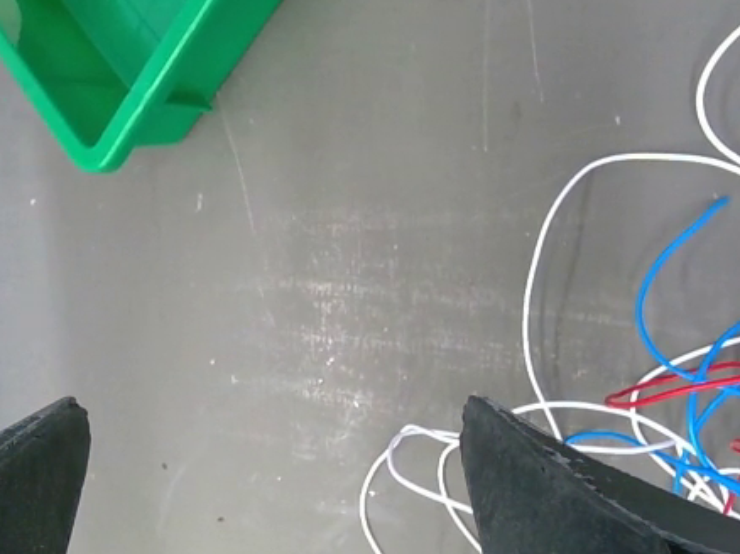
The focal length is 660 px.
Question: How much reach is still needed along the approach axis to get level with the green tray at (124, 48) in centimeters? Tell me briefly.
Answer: 26.4 cm.

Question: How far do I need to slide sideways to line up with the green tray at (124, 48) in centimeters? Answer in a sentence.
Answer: My estimate is 8.6 cm left.

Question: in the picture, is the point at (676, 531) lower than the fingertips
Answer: Yes.

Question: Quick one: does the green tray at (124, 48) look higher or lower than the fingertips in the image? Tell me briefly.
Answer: In the image, the green tray at (124, 48) appears higher than the fingertips.

